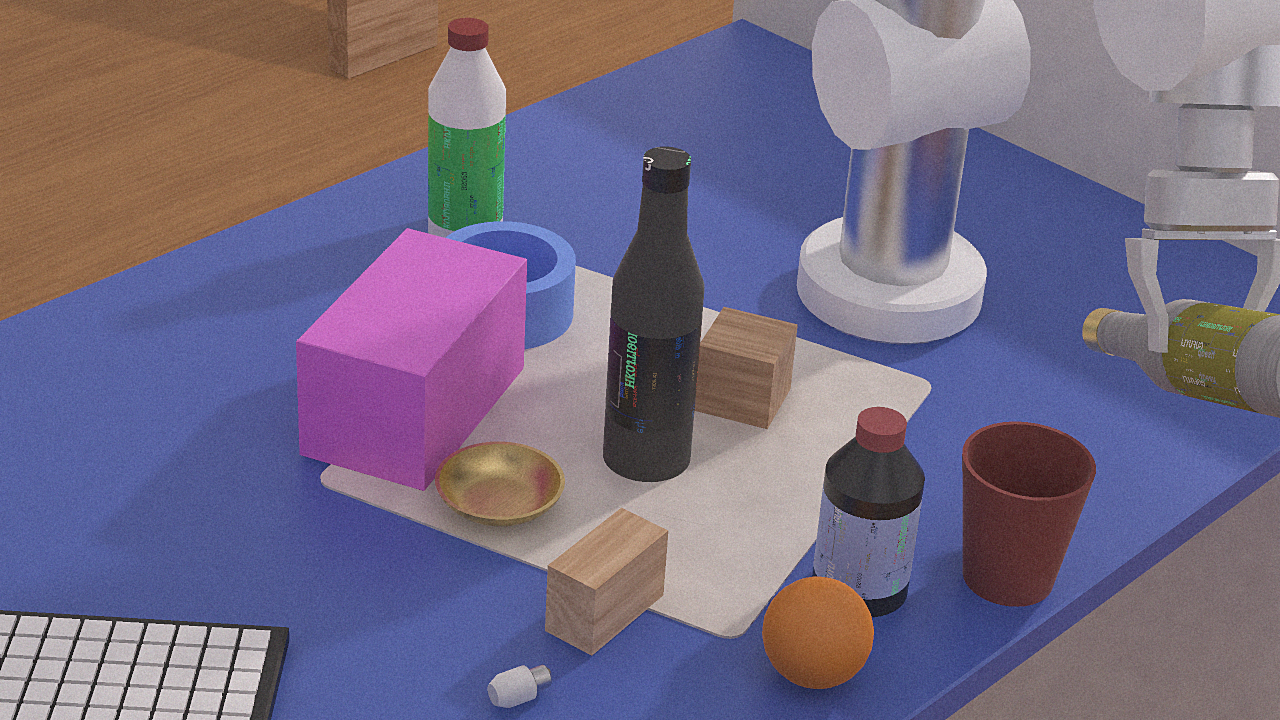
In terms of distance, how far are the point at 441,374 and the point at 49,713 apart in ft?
1.114

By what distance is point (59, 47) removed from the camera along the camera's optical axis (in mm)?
3751

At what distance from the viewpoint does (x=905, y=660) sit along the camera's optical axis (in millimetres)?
1437

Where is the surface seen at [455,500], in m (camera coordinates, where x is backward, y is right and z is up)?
(-1.532, -0.121, -0.092)

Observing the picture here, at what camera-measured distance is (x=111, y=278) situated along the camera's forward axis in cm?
174.9

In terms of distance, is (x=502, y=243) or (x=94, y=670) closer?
(x=94, y=670)

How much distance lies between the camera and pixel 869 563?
1.445m

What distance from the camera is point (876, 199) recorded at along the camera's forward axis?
5.588ft

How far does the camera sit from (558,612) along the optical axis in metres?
1.423

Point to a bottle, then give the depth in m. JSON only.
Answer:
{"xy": [1200, 352], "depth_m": 1.410}

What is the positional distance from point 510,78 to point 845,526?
7.874 ft

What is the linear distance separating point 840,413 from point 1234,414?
0.287 m

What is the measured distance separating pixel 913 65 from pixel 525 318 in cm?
32.8

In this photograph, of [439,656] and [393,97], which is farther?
[393,97]

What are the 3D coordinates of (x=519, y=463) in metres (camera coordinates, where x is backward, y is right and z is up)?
(-1.563, -0.080, -0.069)

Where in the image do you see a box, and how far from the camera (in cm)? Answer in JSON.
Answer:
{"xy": [411, 358], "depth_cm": 151.3}

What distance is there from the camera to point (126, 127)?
3544 millimetres

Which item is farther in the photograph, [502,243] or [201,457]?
[502,243]

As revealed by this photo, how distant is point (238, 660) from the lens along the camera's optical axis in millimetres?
1379
